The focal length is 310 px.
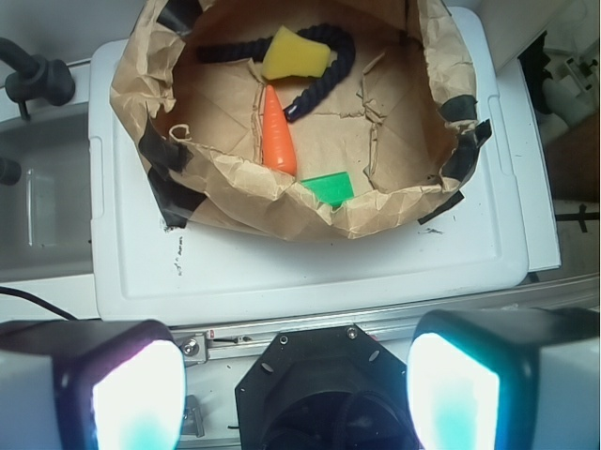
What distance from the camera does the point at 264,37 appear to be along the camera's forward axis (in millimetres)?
300

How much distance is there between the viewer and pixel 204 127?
293 millimetres

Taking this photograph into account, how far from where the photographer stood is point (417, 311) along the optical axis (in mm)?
296

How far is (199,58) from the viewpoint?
300 millimetres

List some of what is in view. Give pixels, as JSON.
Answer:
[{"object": "white lid", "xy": [309, 268]}, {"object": "carrot", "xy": [276, 131]}]

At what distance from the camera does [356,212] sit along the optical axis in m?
0.20

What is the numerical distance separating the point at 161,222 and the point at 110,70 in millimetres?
173

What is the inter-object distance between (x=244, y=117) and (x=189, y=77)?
6.9cm

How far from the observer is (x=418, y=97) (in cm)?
29.3

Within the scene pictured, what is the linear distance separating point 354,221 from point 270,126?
13.8 centimetres

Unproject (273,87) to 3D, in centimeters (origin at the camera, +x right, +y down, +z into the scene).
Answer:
(-1.1, -13.9, 30.0)

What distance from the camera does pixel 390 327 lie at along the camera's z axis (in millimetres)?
294

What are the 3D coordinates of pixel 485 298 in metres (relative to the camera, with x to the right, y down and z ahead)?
(0.199, 0.069, 0.299)

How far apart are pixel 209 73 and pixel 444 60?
212mm

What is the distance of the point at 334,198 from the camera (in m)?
0.28
